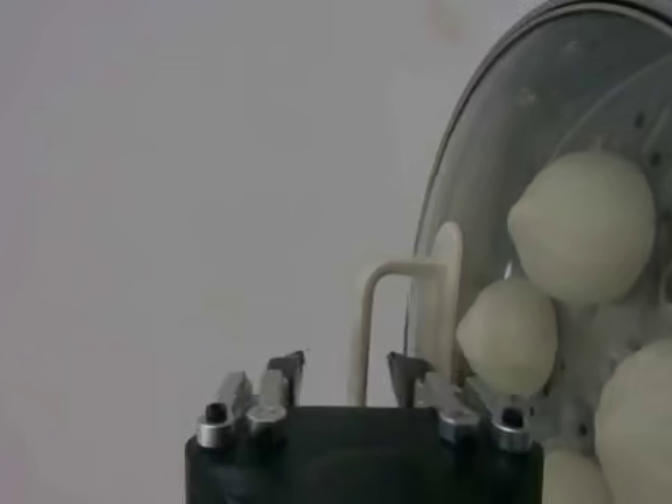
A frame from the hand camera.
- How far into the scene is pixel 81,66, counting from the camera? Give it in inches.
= 20.6
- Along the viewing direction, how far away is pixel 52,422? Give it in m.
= 0.524
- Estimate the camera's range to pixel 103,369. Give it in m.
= 0.530
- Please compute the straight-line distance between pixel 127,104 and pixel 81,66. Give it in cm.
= 6.9
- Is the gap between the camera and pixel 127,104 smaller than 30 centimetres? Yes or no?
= No
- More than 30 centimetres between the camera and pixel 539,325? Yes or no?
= No
